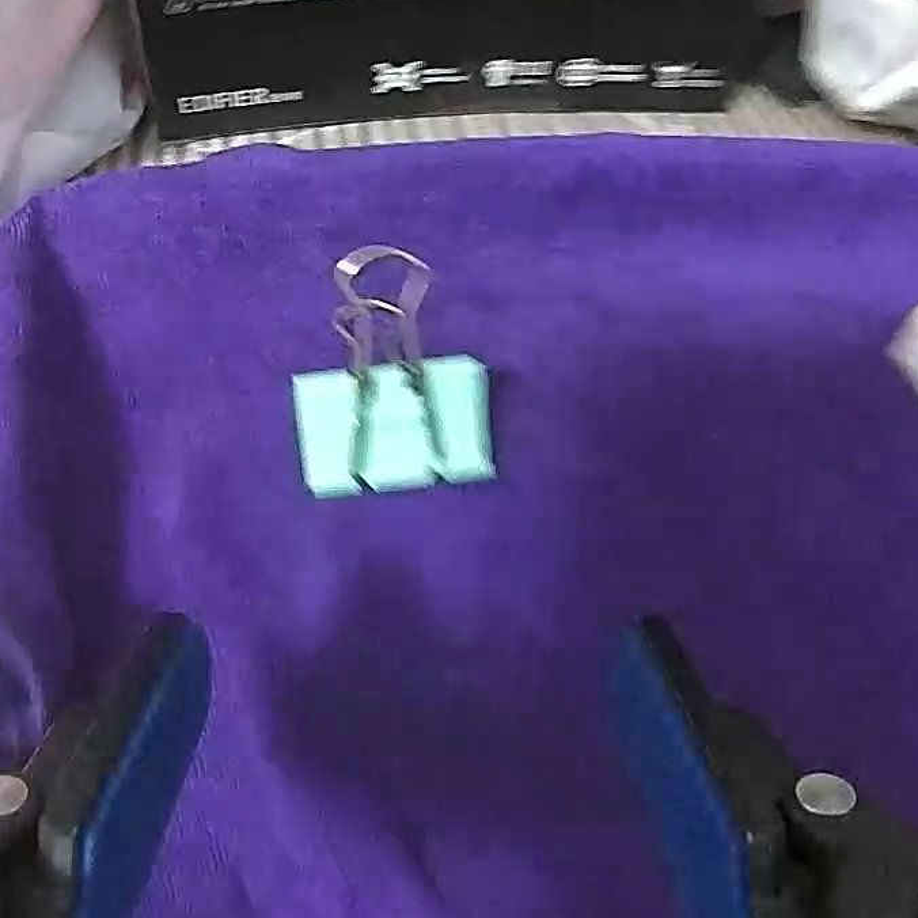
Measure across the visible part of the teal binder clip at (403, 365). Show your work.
Actual size ≈ 4.0 cm
Opposite edges: (292, 378), (475, 358)
Size in the image = sqrt((475 - 292)^2 + (378 - 358)^2) = 184 px
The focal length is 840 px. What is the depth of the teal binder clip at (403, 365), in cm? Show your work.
Distance from the camera = focal length * actual size / size in the image = 840 * 4.0 / 184 = 18.3 cm
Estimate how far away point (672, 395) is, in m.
0.208
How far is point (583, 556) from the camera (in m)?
0.183
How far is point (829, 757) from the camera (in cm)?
15.8
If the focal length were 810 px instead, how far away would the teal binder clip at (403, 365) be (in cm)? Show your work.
Distance from the camera = focal length * actual size / size in the image = 810 * 4.0 / 184 = 17.6 cm
